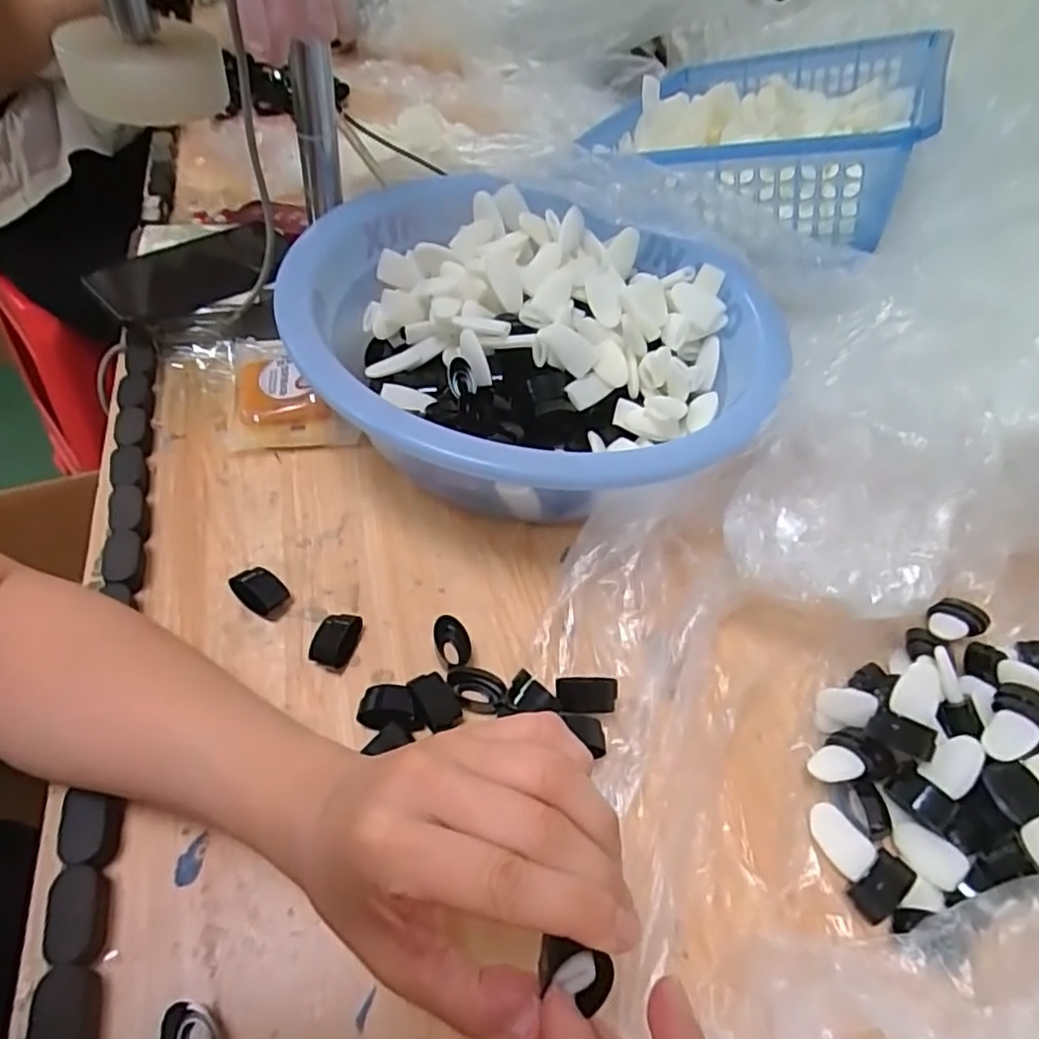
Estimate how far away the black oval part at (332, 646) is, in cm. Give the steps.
Edge pixels: (353, 614), (326, 669)
Actual span: about 3.5 cm
Span in the image = sqrt((353 - 326)^2 + (669 - 614)^2) = 61 px
Focal length: about 650 px
Depth = focal length * actual span / span in the image = 650 * 3.5 / 61 = 37.3 cm
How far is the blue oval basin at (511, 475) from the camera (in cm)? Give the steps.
Edge pixels: (275, 279), (759, 431)
Actual span: about 37.5 cm
Span in the image = sqrt((759 - 275)^2 + (431 - 279)^2) = 507 px
Depth = focal length * actual span / span in the image = 650 * 37.5 / 507 = 48.1 cm
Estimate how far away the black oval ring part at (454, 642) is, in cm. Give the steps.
Edge pixels: (444, 614), (459, 667)
Actual span: about 3.2 cm
Span in the image = sqrt((459 - 444)^2 + (667 - 614)^2) = 55 px
Depth = focal length * actual span / span in the image = 650 * 3.2 / 55 = 37.8 cm
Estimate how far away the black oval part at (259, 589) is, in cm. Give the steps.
Edge pixels: (240, 572), (281, 613)
Actual span: about 3.5 cm
Span in the image = sqrt((281 - 240)^2 + (613 - 572)^2) = 58 px
Depth = focal length * actual span / span in the image = 650 * 3.5 / 58 = 39.2 cm
